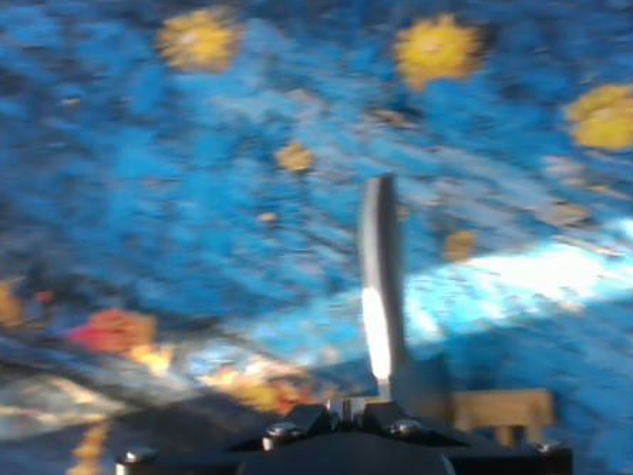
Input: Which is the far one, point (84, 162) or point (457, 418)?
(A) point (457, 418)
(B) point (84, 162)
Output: B
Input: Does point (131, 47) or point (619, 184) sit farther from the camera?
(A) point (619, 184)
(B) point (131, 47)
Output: B
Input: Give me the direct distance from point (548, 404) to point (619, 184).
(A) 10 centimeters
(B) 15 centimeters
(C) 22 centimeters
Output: B
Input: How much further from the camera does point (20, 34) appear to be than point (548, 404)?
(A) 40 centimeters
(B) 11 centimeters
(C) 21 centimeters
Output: B
